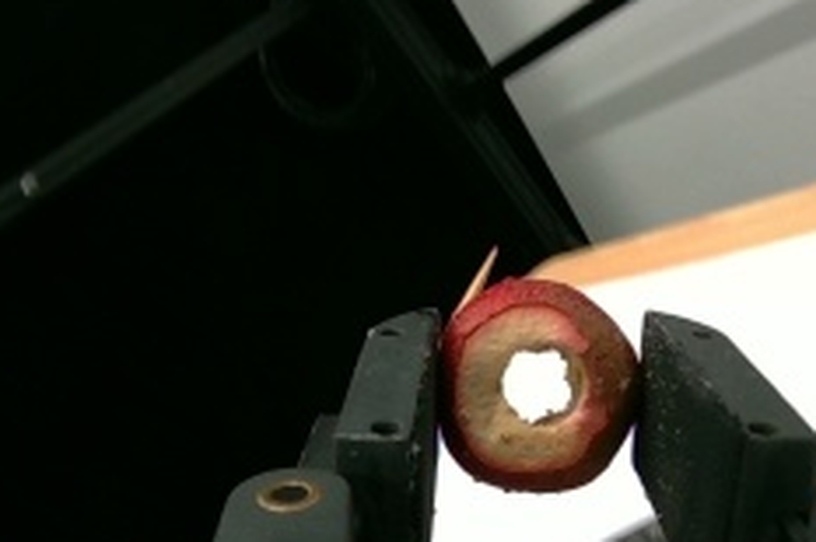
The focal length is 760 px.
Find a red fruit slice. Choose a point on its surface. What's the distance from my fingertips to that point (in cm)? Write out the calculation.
Where the fingertips would meet: at (538, 382), depth ≈ 11.2 cm
Red fruit slice: at (544, 456), depth ≈ 10.3 cm
Ahead = object depth − fingertip depth = 10.3 − 11.2 = -0.9 cm
Right of the fingertips ≈ 0.0 cm
Down from the fingertips ≈ 0.9 cm
Distance = √(ahead² + right² + down²) = √((-0.9)² + 0.0² + 0.9²) = 1.3 cm
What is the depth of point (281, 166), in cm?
143.5
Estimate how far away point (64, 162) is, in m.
1.17
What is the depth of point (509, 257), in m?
1.70
